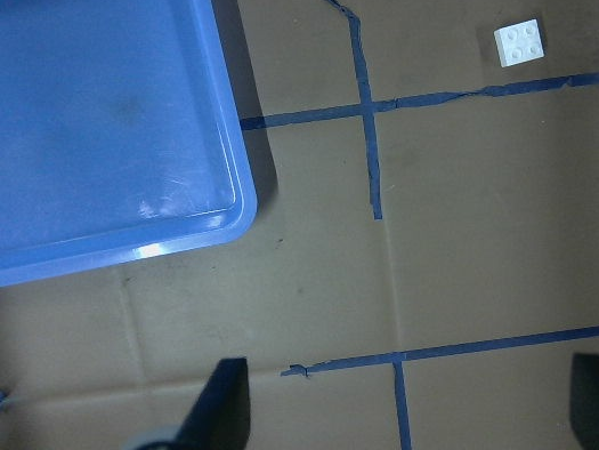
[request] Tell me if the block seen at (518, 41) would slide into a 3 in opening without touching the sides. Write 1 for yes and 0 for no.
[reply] 1
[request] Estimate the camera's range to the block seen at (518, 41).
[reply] About 17.3 in.
